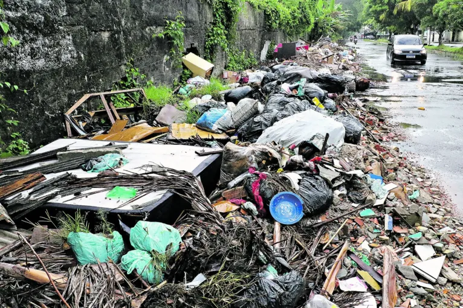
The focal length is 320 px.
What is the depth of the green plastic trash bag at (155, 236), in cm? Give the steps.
Endpoints: (129, 234), (181, 240)
Actual span ~ 38.0 cm
Span in the image = sqrt((181 - 129)**2 + (240 - 234)**2) = 52 px
Depth = focal length * actual span / span in the image = 320 * 38.0 / 52 = 233.8 cm
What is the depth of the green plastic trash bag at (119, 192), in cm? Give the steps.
Endpoints: (107, 193), (136, 195)
Actual span ~ 25.1 cm
Span in the image = sqrt((136 - 107)**2 + (195 - 193)**2) = 29 px
Depth = focal length * actual span / span in the image = 320 * 25.1 / 29 = 277.0 cm
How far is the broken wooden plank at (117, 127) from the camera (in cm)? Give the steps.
Endpoints: (107, 133), (127, 120)
Actual span ~ 36.6 cm
Span in the image = sqrt((127 - 107)**2 + (133 - 120)**2) = 24 px
Depth = focal length * actual span / span in the image = 320 * 36.6 / 24 = 488.0 cm
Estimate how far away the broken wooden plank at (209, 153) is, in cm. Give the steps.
Endpoints: (195, 153), (223, 150)
Actual span ~ 32.0 cm
Span in the image = sqrt((223 - 195)**2 + (153 - 150)**2) = 28 px
Depth = focal length * actual span / span in the image = 320 * 32.0 / 28 = 365.7 cm
